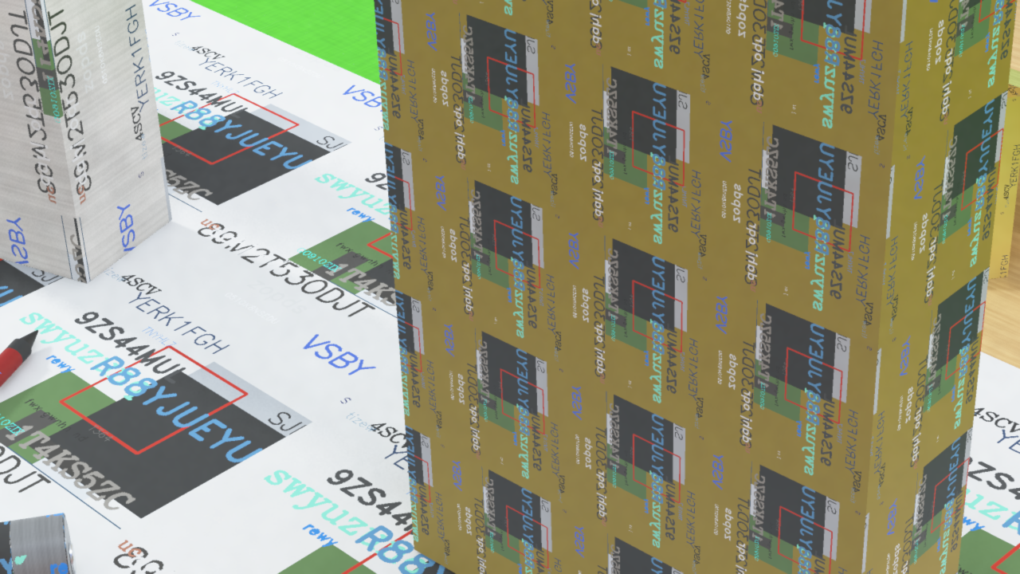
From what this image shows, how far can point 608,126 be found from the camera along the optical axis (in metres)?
0.602

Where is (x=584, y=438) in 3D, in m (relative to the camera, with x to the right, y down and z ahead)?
(0.024, 0.049, 0.670)

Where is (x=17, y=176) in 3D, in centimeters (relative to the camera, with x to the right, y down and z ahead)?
(-21.8, -4.9, 92.2)

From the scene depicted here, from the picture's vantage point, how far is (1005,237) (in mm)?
2050

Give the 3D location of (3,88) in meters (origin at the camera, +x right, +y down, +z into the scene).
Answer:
(-0.218, -0.085, 0.898)

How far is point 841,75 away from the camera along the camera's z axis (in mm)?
534

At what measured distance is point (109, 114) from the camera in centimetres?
92.0

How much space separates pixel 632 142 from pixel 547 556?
176 mm

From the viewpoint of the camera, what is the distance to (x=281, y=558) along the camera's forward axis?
2.514ft

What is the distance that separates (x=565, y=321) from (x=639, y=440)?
0.044 metres

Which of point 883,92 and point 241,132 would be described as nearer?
point 883,92

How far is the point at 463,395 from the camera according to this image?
2.314 feet

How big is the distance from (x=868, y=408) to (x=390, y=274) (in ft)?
1.280

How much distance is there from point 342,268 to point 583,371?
0.302 metres

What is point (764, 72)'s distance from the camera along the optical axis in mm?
552

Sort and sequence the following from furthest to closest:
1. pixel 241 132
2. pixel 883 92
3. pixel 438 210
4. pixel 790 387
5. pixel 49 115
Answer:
pixel 241 132 → pixel 49 115 → pixel 438 210 → pixel 790 387 → pixel 883 92

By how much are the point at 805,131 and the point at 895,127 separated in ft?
0.095

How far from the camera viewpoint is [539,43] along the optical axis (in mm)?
607

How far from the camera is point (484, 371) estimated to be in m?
0.692

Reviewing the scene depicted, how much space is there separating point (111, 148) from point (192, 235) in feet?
0.210

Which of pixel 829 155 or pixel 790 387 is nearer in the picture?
pixel 829 155

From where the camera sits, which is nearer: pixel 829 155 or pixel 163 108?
pixel 829 155

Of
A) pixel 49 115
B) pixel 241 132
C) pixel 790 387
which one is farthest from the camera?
pixel 241 132
